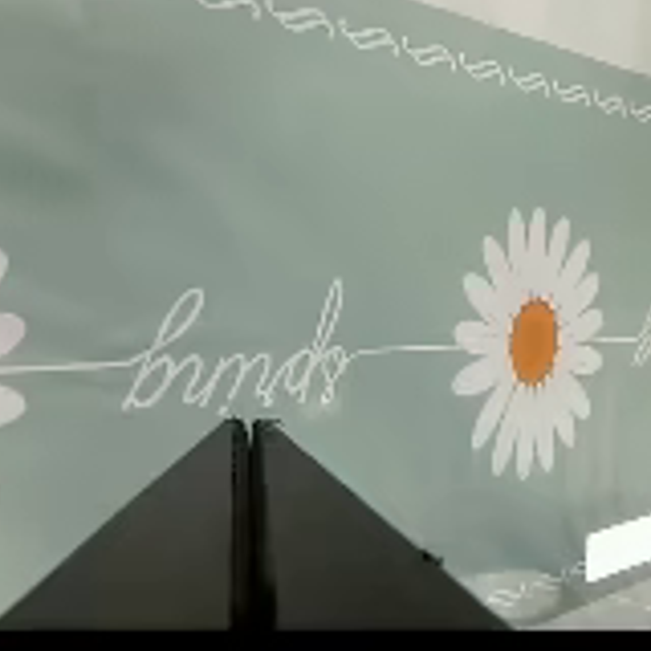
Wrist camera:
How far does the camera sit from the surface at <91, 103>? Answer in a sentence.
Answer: The distance between the camera and the surface at <91, 103> comes out to 27.5 cm.
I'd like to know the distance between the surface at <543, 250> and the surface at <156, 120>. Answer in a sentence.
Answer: A string stretched from the surface at <543, 250> to the surface at <156, 120> would measure 21.9 cm.
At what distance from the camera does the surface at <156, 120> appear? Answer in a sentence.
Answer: The surface at <156, 120> has a depth from the camera of 29.2 cm.
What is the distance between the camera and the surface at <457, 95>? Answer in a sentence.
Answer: As far as I can tell, the surface at <457, 95> is 39.7 cm from the camera.
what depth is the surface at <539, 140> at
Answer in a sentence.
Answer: Along the camera's viewing axis, the surface at <539, 140> is 44.2 cm out.
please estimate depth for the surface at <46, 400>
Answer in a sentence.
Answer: Seen from the camera, the surface at <46, 400> lies at a depth of 27.3 cm.
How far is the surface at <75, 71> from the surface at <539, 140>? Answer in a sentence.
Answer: distance from the surface at <75, 71> to the surface at <539, 140> is roughly 23.8 cm
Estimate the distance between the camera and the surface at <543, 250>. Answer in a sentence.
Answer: In this image, the depth of the surface at <543, 250> is roughly 45.0 cm.
